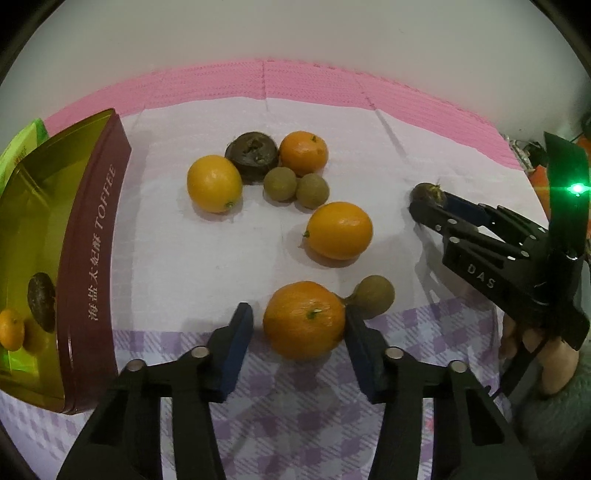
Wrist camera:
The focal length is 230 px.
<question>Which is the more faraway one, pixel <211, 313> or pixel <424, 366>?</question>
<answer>pixel <211, 313></answer>
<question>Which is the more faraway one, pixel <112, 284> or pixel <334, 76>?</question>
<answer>pixel <334, 76></answer>
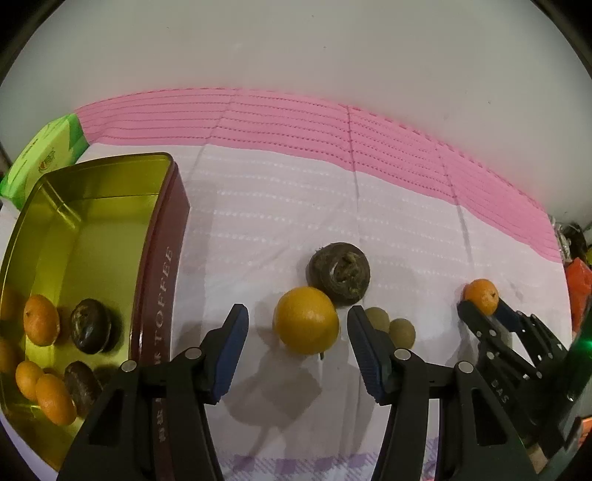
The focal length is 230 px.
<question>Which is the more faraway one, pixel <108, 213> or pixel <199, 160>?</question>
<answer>pixel <199, 160></answer>
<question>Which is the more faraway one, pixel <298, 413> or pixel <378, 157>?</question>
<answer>pixel <378, 157></answer>
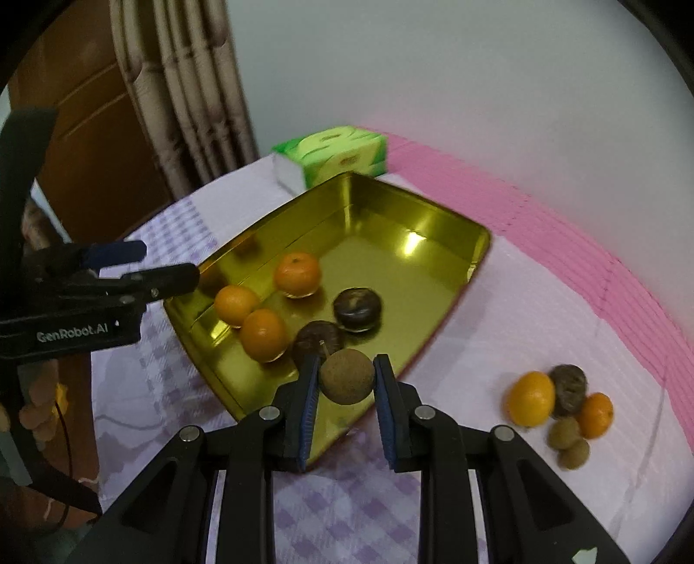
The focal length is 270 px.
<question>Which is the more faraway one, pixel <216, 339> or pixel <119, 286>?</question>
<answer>pixel <216, 339></answer>
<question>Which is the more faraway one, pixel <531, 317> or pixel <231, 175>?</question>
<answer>pixel <231, 175></answer>
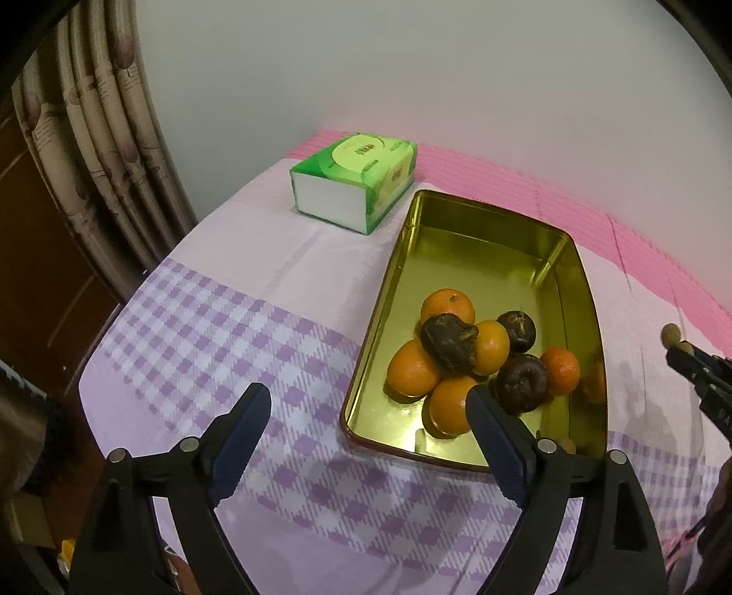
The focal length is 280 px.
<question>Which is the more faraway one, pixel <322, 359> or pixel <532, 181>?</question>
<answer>pixel <532, 181></answer>
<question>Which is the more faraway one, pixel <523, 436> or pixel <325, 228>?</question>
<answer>pixel <325, 228></answer>
